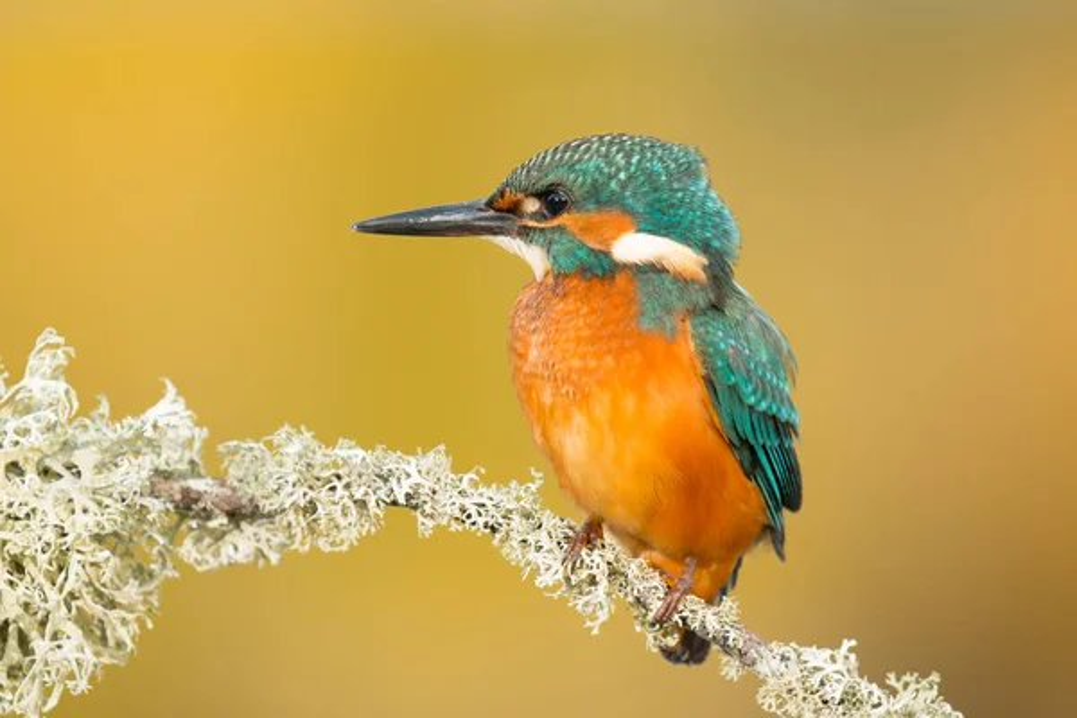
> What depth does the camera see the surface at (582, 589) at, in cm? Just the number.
45.3
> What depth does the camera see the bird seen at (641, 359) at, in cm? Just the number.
47.5
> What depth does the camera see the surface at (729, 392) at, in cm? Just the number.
48.5
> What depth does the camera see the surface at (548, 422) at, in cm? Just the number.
48.5
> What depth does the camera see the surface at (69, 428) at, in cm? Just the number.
41.3
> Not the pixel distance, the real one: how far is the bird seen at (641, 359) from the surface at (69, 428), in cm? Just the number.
13.0
